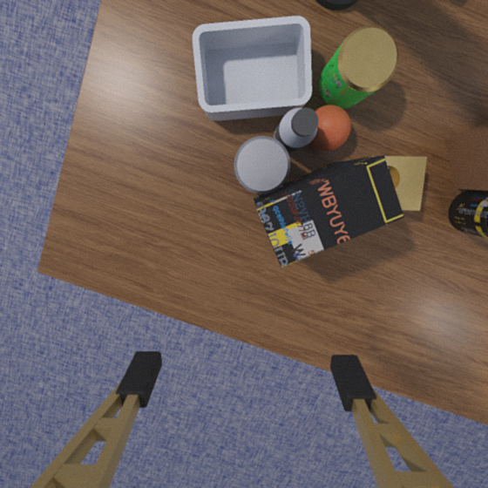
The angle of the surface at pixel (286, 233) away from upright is 90°.
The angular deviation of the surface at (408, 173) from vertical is 90°.
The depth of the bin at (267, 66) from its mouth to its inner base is 60 millimeters.
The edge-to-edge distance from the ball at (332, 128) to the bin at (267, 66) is 18 millimeters.
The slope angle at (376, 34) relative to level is 0°.
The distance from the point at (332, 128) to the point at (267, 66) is 143 millimeters.
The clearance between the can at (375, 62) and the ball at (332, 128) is 5 millimeters.
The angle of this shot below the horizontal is 78°.
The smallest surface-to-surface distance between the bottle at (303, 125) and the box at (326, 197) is 42 millimeters.
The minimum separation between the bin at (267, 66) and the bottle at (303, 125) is 10 millimeters.
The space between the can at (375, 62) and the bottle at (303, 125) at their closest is 52 millimeters.
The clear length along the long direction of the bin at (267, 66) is 138 millimeters.
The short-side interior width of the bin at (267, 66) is 91 millimeters.
